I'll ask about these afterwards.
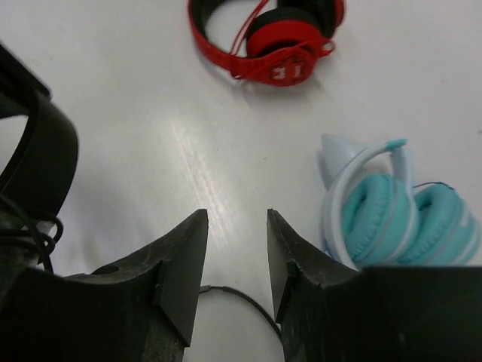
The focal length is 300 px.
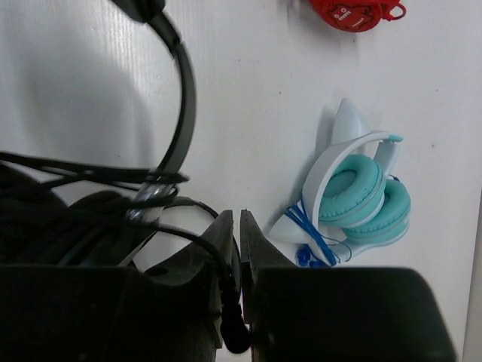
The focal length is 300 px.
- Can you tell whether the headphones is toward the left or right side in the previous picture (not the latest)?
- Right.
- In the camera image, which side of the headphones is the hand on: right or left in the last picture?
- Left.
